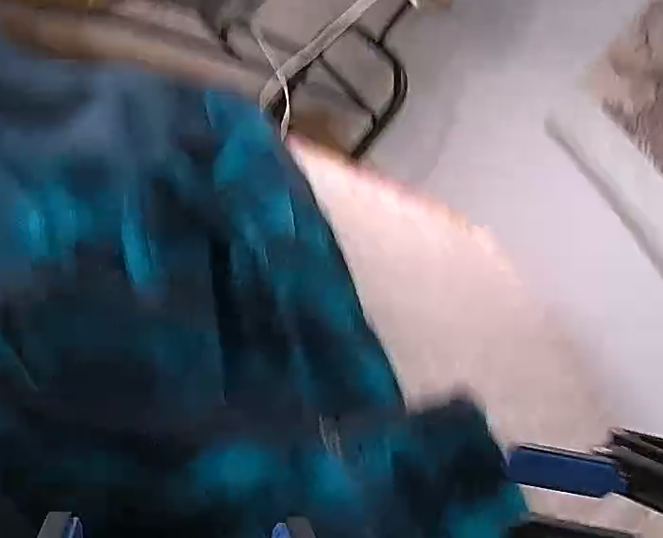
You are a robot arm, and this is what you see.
Q: How much farther from the camera is the spot at (441, 156) than the spot at (626, 242)? Roughly is fine.
A: About 0.4m.
Q: What is the direct line distance between the spot at (441, 156) and the spot at (626, 242)? Roughly is fine.
A: It's about 0.6m.
Q: Is it the spot at (621, 406) or the spot at (549, 166) that's closer to the camera?
A: The nearer one is the spot at (621, 406).
Q: camera to the spot at (630, 174) distance pls
Roughly is fine.
A: The depth is 1.3m.
Q: Find the distance between the spot at (635, 401) and the camera. Roughly is fine.
A: I'd say 1.2m.
Q: Depth of the spot at (574, 17) from the viewer? Roughly is fine.
A: It's about 1.4m away.
Q: In three-dimensional space, how far apart are the spot at (549, 166) and the spot at (635, 401)? Roughly is fine.
A: roughly 0.6m
